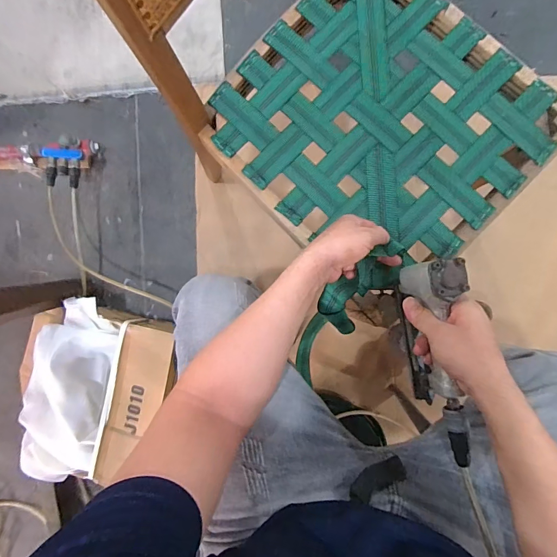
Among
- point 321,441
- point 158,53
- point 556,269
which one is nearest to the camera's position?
point 158,53

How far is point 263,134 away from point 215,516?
53.7cm

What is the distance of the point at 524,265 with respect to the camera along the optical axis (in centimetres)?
96.8

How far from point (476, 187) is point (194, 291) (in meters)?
0.455

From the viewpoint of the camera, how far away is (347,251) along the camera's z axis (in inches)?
18.11

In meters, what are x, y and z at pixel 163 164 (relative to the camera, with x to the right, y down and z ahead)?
(-0.329, -0.324, 1.025)

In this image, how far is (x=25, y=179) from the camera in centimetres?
103.7

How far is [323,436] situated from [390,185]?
0.381 m

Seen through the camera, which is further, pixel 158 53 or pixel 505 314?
pixel 505 314

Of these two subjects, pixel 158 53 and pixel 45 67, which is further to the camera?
pixel 45 67

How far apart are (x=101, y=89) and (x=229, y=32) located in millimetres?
396

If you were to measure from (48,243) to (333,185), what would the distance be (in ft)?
2.885

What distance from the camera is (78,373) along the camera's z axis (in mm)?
861

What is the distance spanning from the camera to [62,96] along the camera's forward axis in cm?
100.8

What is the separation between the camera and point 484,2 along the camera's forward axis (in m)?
0.981

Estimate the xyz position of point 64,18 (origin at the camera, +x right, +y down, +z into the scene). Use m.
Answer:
(-0.589, -0.718, 0.992)

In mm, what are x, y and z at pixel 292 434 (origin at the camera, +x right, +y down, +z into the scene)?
(19, 201, 466)

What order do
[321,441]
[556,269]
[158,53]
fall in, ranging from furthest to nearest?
1. [556,269]
2. [321,441]
3. [158,53]

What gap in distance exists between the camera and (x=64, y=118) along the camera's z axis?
1.033m

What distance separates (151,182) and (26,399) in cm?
64.1

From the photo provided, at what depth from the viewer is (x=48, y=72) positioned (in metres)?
1.036

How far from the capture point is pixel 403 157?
55.9cm
